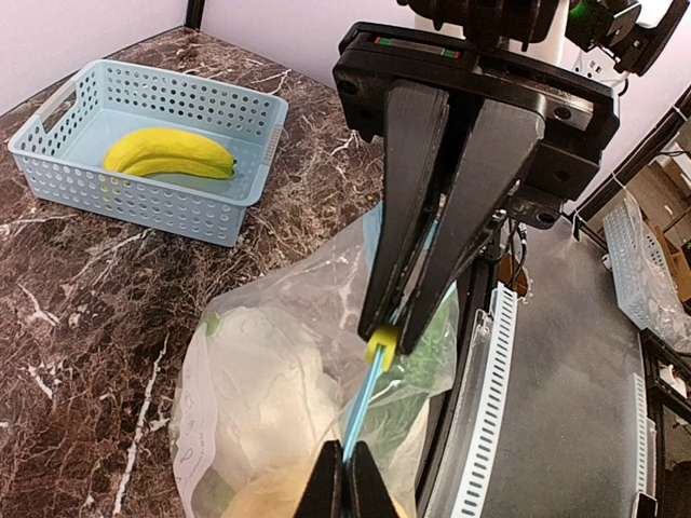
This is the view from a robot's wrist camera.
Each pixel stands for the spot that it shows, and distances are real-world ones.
point 360,90 ↔ point 73,348 distance:
0.329 meters
depth reading for point 92,75:
0.391 meters
farther target (point 162,307, point 360,90):
point 162,307
point 73,348 depth (from camera):
0.278 meters
closer: point 309,399 or point 460,253:
point 460,253
